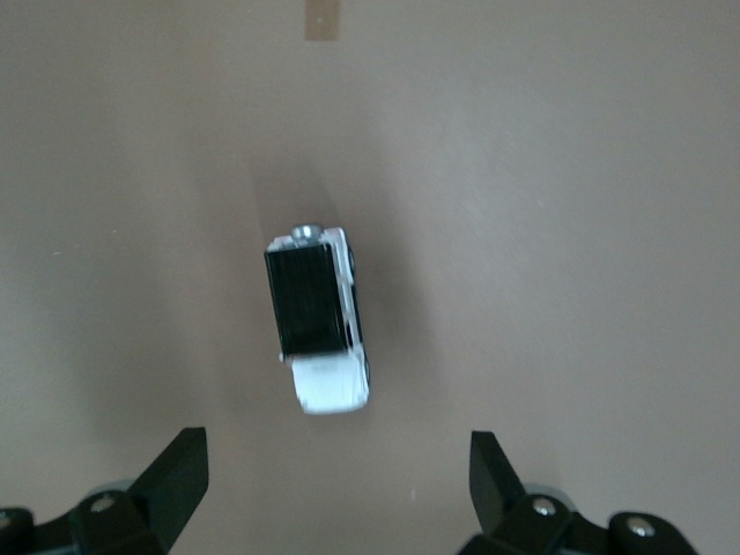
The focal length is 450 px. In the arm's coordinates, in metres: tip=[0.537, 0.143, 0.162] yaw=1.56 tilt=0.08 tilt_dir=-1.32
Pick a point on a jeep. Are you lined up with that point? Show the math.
Jeep: at (318, 335)
Going straight down, the gripper lands at: (373, 329)
Gap right in the picture ≈ -0.026 m
Gap up in the picture ≈ 0.017 m
Picture right, in the arm's axes = (cos(yaw), sin(yaw)) = (cos(1.56), sin(1.56)) = (0.011, 1.000)
Picture up, in the arm's axes = (-sin(yaw), cos(yaw)) = (-1.000, 0.011)
Move = gap right × picture right + gap up × picture up = -0.026 × (0.011, 1.000) + 0.017 × (-1.000, 0.011) = (-0.017, -0.026) m
Goal = tip + move = (0.537, 0.143) + (-0.017, -0.026) = (0.520, 0.117) m
Length of the move = √((-0.017)² + (-0.026)²) = 0.031 m
Lined up (within 0.02 m)? 0.031 ≥ 0.02, so no
